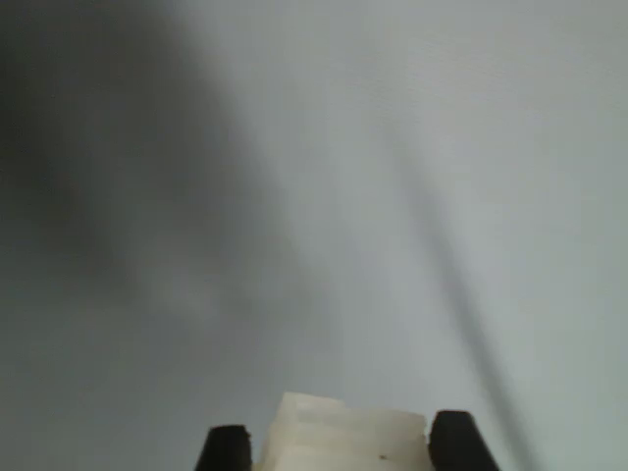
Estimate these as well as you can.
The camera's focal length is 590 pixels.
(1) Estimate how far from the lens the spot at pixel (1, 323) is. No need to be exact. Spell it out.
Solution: one hundred forty-eight millimetres
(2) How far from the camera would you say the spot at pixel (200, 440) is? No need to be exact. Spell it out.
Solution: one hundred seventy-six millimetres
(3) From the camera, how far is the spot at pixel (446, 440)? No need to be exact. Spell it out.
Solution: ninety-nine millimetres
